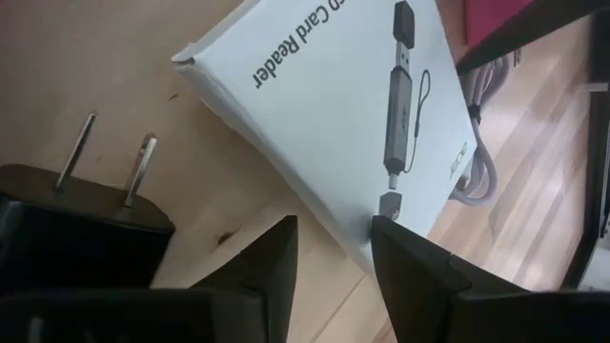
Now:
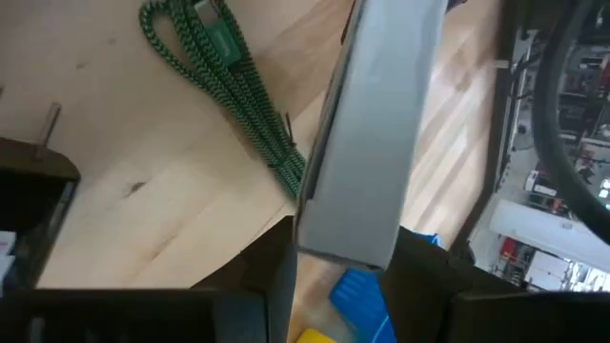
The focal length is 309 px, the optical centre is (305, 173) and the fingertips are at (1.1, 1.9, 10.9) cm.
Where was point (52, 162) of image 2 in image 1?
[142, 209]
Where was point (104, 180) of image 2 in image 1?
[190, 229]
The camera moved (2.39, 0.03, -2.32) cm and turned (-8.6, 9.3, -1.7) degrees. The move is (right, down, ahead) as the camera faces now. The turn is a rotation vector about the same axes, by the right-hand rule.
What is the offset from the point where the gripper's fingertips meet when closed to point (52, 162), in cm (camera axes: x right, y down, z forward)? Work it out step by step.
Match in image 1: (142, 209)
Lens distortion: small, but the parallax is too slight for a reliable depth
Estimated depth ~ 9.5 cm
Right of the camera = (x - centre x) * depth / focal length = (52 - 305) * 9.5 / 309 = -7.8 cm
Down from the camera = (y - centre y) * depth / focal length = (162 - 173) * 9.5 / 309 = -0.3 cm
From the fingertips = (right, down, depth) - fingertips = (-7.8, -0.3, 9.5) - (1.1, 1.9, 10.9) = (-8.9, -2.2, -1.4) cm
Between the fingers? no
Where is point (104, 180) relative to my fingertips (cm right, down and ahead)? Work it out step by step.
Match in image 1: (190, 229)
Lens distortion: small
With the camera's turn undone = (190, 229) rotated by (8.6, -9.3, 1.7) degrees = (130, 180)
Shift in x = 130 - 104 = 26 px
Pixels from centre = 130 - 305 = -175 px
Depth = (focal length * move right - pixels from centre * move ahead) / shift = (309 * 2.39 - (-175) * (-2.32)) / 26 = (738.51 - 406) / 26 = 332.51 / 26 = 12.8 cm
Right of the camera = (x - centre x) * depth / focal length = (104 - 305) * 12.8 / 309 = -8.3 cm
Down from the camera = (y - centre y) * depth / focal length = (180 - 173) * 12.8 / 309 = 0.3 cm
From the fingertips = (right, down, depth) - fingertips = (-8.3, 0.3, 12.8) - (1.1, 1.9, 10.9) = (-9.4, -1.6, 1.9) cm
Between the fingers? no
